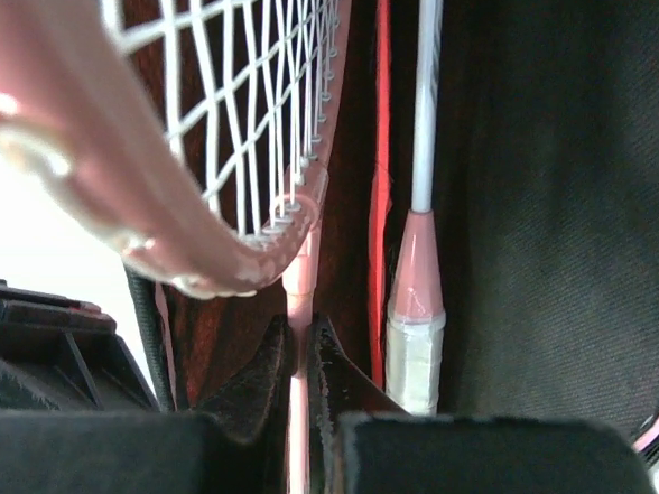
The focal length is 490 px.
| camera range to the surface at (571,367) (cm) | 19.3 |
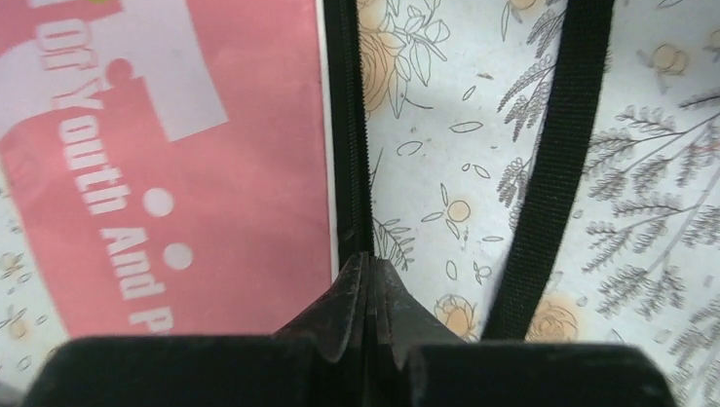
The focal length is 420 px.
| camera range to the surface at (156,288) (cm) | 18.2 |
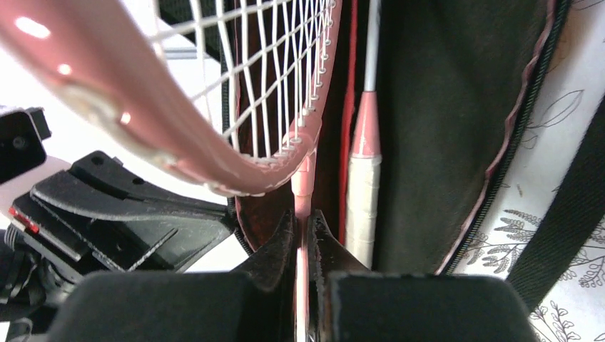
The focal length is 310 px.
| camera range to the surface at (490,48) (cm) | 15.2 |
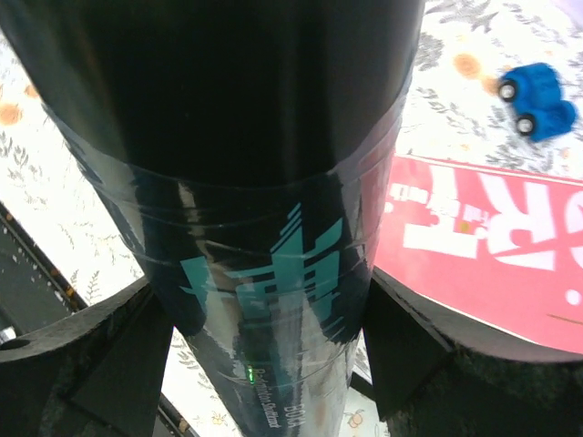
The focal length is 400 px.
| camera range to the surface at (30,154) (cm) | 39.8 |
